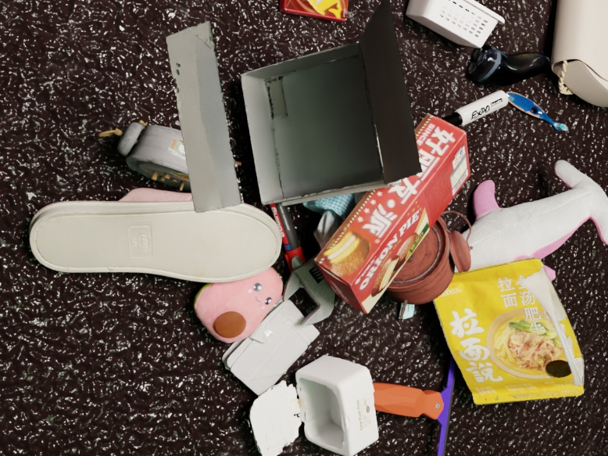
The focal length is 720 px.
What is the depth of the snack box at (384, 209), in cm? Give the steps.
Opposite edges: (460, 128), (336, 293)
Real size across the view ≈ 25.5 cm
Apparent size = sqrt((460 - 336)^2 + (293 - 128)^2) = 206 px
Distance from the camera = focal length * real size / apparent size = 720 * 25.5 / 206 = 89.1 cm
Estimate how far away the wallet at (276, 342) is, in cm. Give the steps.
Opposite edges: (236, 377), (303, 315)
Real size across the view ≈ 11.7 cm
Apparent size = sqrt((303 - 236)^2 + (377 - 315)^2) = 91 px
Distance from the camera = focal length * real size / apparent size = 720 * 11.7 / 91 = 92.6 cm
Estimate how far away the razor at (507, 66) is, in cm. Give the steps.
Opposite edges: (469, 60), (546, 71)
Real size across the view ≈ 11.5 cm
Apparent size = sqrt((546 - 469)^2 + (71 - 60)^2) = 78 px
Distance from the camera = focal length * real size / apparent size = 720 * 11.5 / 78 = 106.2 cm
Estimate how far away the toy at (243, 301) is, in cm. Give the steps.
Opposite edges: (194, 311), (283, 288)
Real size across the view ≈ 11.2 cm
Apparent size = sqrt((283 - 194)^2 + (311 - 288)^2) = 92 px
Distance from the camera = focal length * real size / apparent size = 720 * 11.2 / 92 = 87.7 cm
